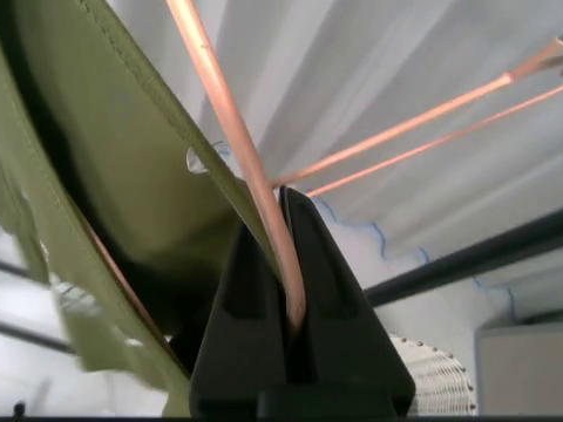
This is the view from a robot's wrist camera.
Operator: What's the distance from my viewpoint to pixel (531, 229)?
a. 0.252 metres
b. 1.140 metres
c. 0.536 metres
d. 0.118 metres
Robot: a. 0.252 metres
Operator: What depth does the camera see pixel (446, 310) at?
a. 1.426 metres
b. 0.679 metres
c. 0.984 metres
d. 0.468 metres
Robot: a. 1.426 metres
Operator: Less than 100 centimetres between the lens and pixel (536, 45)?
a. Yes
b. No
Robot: a. Yes
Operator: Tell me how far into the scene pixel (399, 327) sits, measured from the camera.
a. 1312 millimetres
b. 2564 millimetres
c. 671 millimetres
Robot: a. 1312 millimetres
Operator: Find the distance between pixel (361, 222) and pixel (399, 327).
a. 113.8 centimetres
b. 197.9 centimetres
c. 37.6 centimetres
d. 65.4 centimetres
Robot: c. 37.6 centimetres
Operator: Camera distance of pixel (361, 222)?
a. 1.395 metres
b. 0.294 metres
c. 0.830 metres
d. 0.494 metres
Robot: a. 1.395 metres
